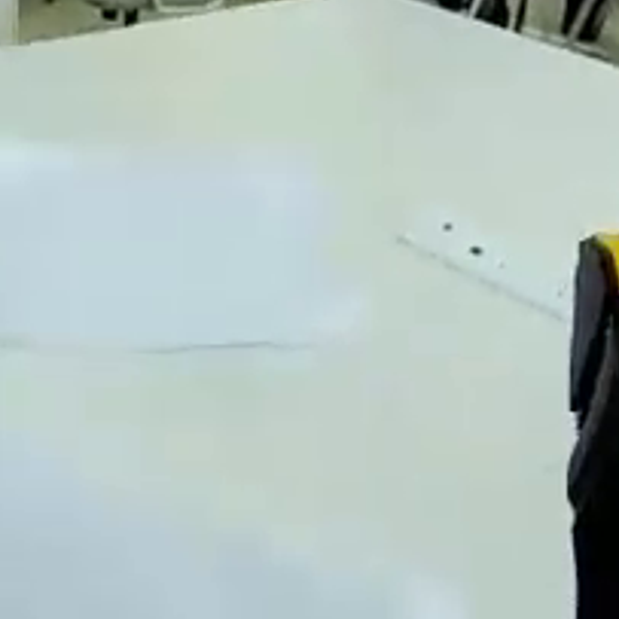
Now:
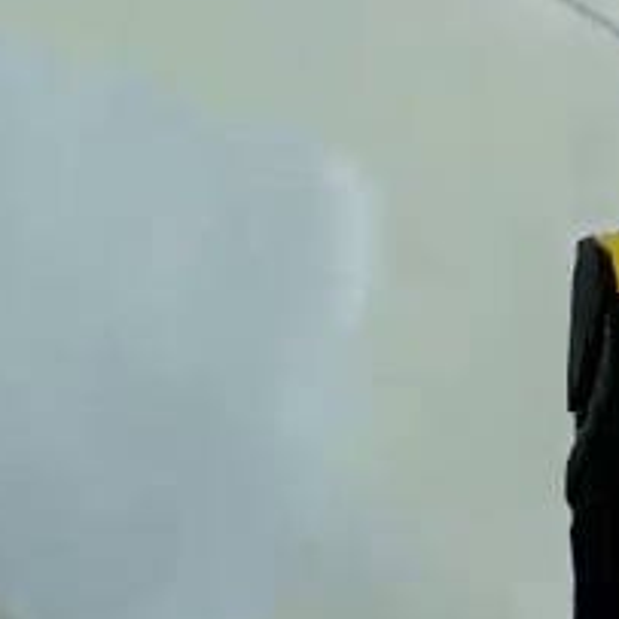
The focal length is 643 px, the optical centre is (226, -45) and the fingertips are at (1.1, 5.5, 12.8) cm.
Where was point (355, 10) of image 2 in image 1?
[413, 413]
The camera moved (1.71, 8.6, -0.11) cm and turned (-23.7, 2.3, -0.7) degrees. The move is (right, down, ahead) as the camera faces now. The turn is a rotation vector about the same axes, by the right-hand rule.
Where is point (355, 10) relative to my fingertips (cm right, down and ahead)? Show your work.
In image 1: (413, 413)
Lens distortion: too large to triangulate
Depth ≈ 33.1 cm
Right of the camera = (x - centre x) * depth / focal length = (355 - 226) * 33.1 / 643 = 6.6 cm
Down from the camera = (y - centre y) * depth / focal length = (10 - (-45)) * 33.1 / 643 = 2.8 cm
Offset = (right, down, depth) - fingertips = (6.6, 2.8, 33.1) - (1.1, 5.5, 12.8) = (5.5, -2.7, 20.3) cm
Between the fingers? no
